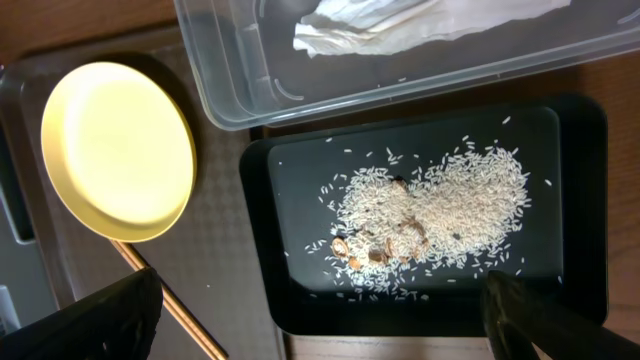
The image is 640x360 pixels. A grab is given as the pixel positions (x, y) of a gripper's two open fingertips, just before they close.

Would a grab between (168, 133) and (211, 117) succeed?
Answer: Yes

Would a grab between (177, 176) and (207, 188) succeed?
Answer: Yes

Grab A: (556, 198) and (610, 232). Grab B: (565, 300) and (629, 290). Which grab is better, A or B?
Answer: A

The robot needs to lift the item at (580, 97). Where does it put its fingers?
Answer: [[555, 213], [611, 208]]

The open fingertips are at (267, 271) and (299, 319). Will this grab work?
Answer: No

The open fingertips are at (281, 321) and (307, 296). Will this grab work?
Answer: Yes

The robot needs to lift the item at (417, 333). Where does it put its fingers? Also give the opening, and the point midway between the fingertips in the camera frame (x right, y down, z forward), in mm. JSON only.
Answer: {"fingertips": [[250, 282], [299, 247]], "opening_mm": 70, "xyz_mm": [-43, 88, 328]}

